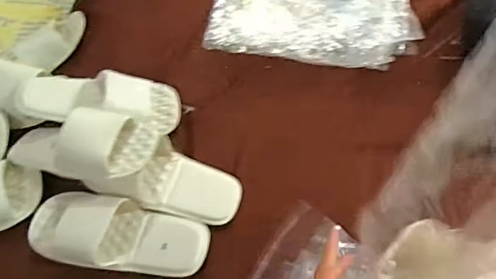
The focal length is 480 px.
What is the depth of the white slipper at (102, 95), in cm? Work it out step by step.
Opposite edges: (18, 92), (181, 106)
Physical size across the line of sight ≈ 24.7 cm
Size in pixels = √((181 − 18)² + (106 − 92)²) = 164 px
Distance from the camera = focal length × physical size / size in pixels = 480 × 24.7 / 164 = 72.3 cm
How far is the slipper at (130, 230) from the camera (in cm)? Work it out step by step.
Opposite edges: (30, 221), (208, 250)
Physical size across the line of sight ≈ 24.1 cm
Size in pixels = √((208 − 30)² + (250 − 221)²) = 180 px
Distance from the camera = focal length × physical size / size in pixels = 480 × 24.1 / 180 = 64.3 cm
